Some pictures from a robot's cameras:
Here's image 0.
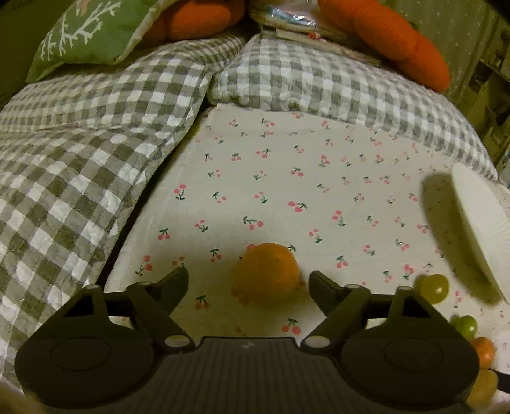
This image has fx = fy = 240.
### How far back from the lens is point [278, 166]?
24.3 cm.

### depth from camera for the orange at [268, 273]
14.4 cm, roughly.

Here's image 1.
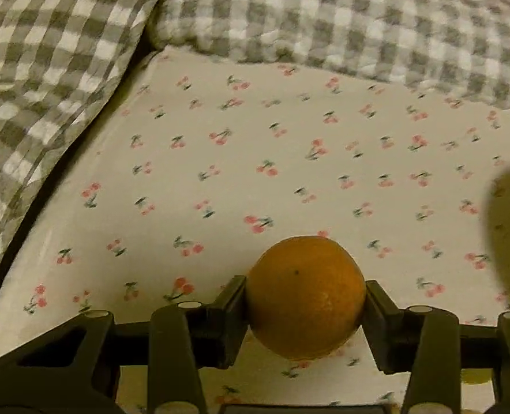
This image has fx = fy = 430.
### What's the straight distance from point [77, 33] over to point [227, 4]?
The distance is about 12.5 cm.

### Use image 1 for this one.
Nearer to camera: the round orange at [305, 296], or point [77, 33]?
The round orange at [305, 296] is closer.

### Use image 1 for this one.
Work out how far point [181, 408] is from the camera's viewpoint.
I'd estimate 6.5 cm.

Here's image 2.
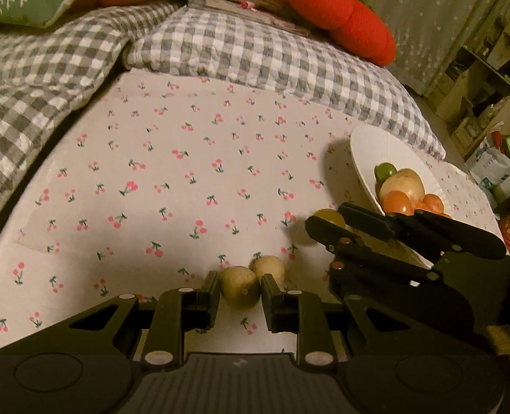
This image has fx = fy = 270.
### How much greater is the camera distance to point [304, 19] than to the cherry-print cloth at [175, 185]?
The gap is 24.6 cm.

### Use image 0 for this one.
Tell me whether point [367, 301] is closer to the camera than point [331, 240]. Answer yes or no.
Yes.

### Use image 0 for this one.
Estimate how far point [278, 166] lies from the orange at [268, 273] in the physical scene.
About 13.4 cm, straight-line.

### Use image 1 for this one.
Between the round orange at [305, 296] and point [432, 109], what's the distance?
Approximately 27.0 cm.

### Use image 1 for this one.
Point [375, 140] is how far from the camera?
I'd say 31.6 cm.

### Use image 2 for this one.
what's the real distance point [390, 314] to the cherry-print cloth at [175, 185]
It's about 20.8 cm.

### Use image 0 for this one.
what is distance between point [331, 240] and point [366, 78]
Roughly 27.4 cm in a straight line.

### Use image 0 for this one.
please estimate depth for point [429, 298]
15.4 cm, roughly.

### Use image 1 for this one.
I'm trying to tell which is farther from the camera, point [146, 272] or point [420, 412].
That would be point [146, 272].

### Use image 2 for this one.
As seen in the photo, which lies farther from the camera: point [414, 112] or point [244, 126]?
Point [414, 112], it's more distant.

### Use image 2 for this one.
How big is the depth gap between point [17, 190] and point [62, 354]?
Point [17, 190] is 13.6 cm farther back.

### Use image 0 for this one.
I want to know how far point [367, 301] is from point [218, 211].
Looks like 15.1 cm.

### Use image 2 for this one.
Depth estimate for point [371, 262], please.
Roughly 13.9 cm.

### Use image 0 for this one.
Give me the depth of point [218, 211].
Somewhere near 20.8 cm.

